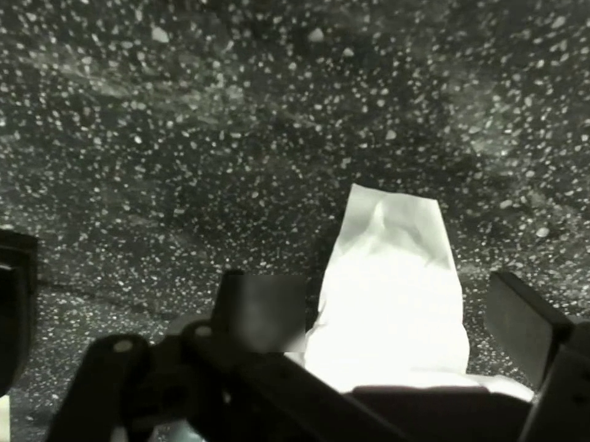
[request] Camera-to-spot at pixel (546, 212) range?
A) 33.4 cm B) 120.1 cm C) 17.6 cm D) 63.4 cm
[reply] C
[request] Camera-to-spot at pixel (442, 151) range?
A) 33.8 cm B) 15.9 cm C) 7.5 cm D) 71.6 cm
[reply] B
[request] Camera-to-spot at pixel (410, 218) range?
A) 67.7 cm B) 34.7 cm C) 17.8 cm
[reply] C
[request] Camera-to-spot at pixel (373, 275) range?
A) 19.2 cm B) 7.5 cm C) 12.0 cm D) 4.7 cm
[reply] A
[request] Camera-to-spot at pixel (402, 218) range?
A) 38.4 cm B) 17.8 cm
[reply] B
